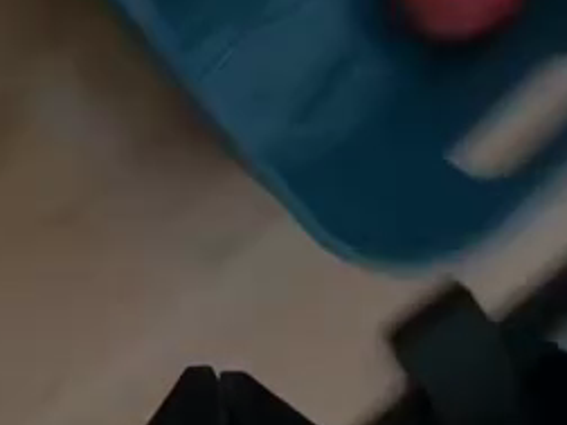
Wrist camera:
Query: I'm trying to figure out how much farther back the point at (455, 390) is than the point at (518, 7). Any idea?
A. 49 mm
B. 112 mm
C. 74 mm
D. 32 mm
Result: D. 32 mm
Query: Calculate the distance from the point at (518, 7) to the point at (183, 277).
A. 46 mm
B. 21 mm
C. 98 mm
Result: C. 98 mm
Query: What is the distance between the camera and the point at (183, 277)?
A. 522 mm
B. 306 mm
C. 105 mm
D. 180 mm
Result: D. 180 mm
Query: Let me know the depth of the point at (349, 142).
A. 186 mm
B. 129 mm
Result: A. 186 mm
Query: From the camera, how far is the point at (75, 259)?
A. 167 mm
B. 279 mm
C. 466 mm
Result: A. 167 mm
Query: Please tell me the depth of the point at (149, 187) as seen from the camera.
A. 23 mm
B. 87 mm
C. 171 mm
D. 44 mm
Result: C. 171 mm
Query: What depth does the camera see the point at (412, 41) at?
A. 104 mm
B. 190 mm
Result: B. 190 mm
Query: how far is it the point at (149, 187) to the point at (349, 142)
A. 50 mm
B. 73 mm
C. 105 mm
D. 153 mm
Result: A. 50 mm
